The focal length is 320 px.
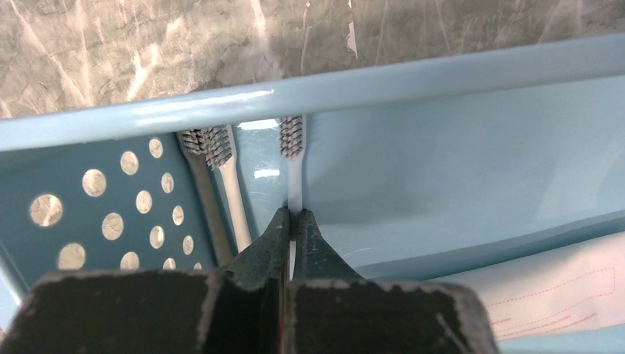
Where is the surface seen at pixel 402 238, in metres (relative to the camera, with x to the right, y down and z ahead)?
(0.044, 0.028, 0.152)

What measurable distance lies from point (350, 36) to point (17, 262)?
119 millimetres

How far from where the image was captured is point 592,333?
0.168 m

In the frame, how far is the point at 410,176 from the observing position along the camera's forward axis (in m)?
0.139

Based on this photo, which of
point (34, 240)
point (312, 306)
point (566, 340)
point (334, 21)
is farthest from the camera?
point (566, 340)

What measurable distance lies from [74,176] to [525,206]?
169mm

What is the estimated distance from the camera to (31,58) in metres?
0.131

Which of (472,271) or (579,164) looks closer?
(579,164)

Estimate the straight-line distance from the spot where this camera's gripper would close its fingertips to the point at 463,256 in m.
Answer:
0.082

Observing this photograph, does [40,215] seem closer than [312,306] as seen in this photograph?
No

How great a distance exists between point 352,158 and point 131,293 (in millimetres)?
113

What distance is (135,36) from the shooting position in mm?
125

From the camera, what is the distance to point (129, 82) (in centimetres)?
13.3

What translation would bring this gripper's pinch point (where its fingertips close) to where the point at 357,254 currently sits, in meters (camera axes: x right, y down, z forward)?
(0.029, 0.020, 0.008)

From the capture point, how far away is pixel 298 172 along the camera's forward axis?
0.140 m

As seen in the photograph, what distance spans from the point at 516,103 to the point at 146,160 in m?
0.141

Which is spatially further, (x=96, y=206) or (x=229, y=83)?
(x=229, y=83)

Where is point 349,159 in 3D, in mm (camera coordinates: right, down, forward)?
(16, -8, 138)

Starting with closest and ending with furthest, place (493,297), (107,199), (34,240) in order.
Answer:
(34,240) < (107,199) < (493,297)

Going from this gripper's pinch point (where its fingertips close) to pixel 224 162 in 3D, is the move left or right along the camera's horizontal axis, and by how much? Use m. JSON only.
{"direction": "left", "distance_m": 0.031}

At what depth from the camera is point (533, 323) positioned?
141 millimetres

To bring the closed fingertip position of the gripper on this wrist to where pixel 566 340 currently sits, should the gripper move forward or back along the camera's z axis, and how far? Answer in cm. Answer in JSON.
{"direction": "forward", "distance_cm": 2.2}

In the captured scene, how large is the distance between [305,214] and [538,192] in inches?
4.03

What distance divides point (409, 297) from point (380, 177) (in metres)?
0.110

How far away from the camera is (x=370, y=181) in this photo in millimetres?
141

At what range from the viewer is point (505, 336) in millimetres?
143

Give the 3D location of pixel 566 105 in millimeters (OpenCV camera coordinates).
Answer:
(100, -29, 123)
